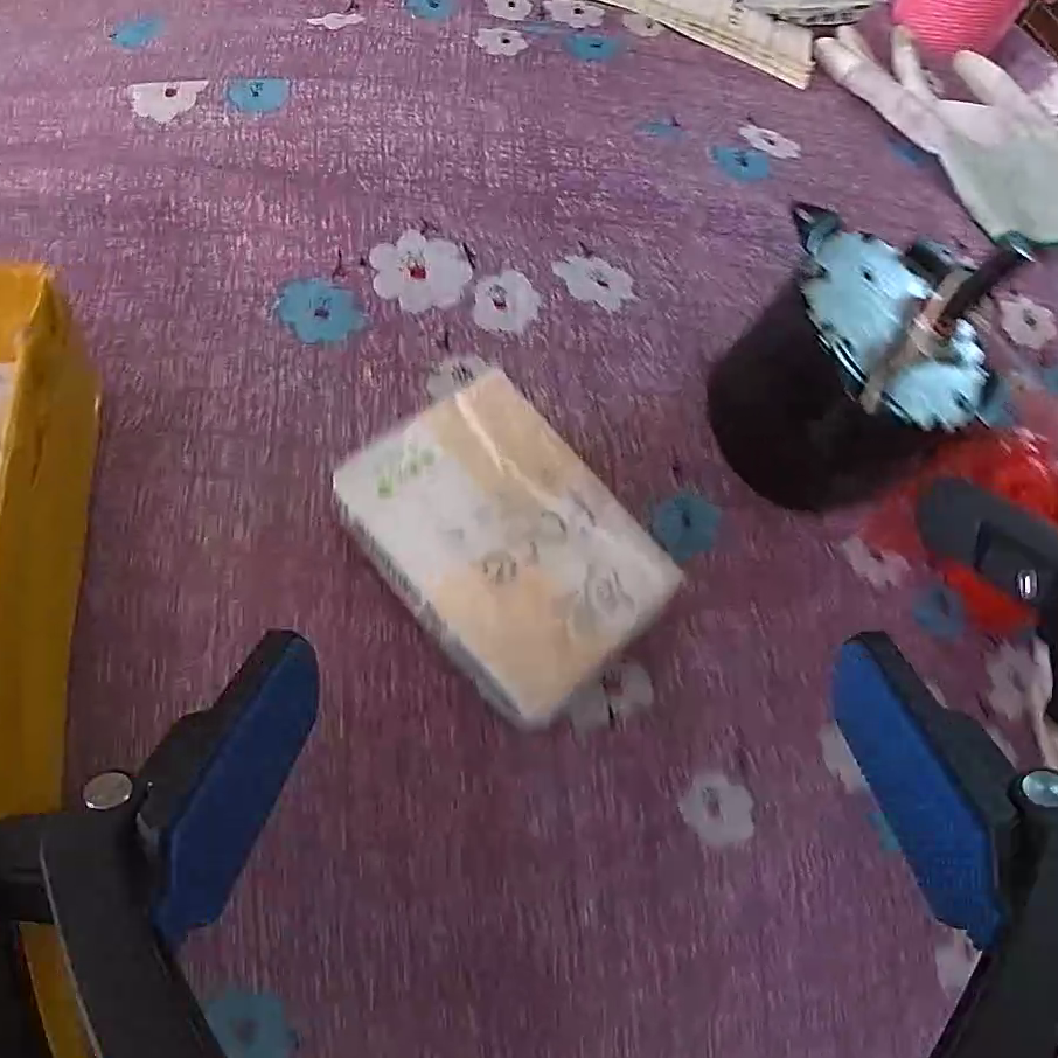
(1) Looking at the white tissue pack, how wide is it? Give it in centimeters.
Solution: Probably around 6.7 centimeters.
(2) camera to the white tissue pack distance pls
Give it in centimeters.
Solution: Its depth is about 14.3 centimeters.
(3) distance from camera to the yellow box? Give it in centimeters.
Solution: Its depth is about 10.8 centimeters.
